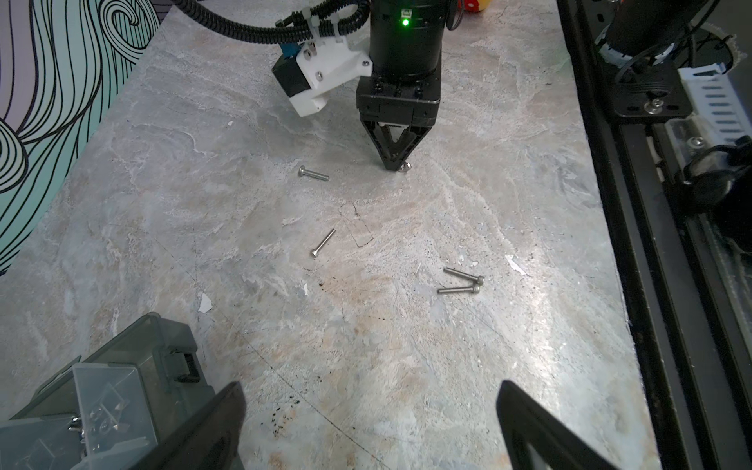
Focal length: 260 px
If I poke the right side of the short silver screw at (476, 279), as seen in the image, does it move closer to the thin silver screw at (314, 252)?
yes
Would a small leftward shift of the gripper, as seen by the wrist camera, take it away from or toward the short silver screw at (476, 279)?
away from
